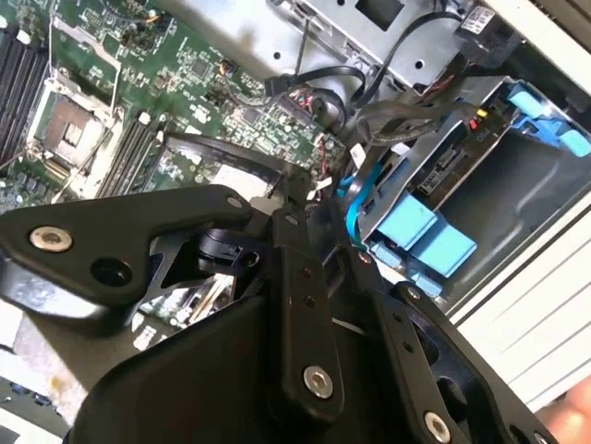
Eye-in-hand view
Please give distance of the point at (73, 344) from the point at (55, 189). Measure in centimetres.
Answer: approximately 36.9 cm
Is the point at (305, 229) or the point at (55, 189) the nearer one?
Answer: the point at (305, 229)
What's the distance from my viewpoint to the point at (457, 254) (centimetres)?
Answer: approximately 20.9 cm
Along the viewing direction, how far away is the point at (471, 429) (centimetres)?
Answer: approximately 8.3 cm
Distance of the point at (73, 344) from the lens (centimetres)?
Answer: approximately 6.3 cm
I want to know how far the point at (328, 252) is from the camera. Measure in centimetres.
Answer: approximately 12.8 cm
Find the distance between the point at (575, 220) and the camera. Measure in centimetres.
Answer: approximately 18.4 cm
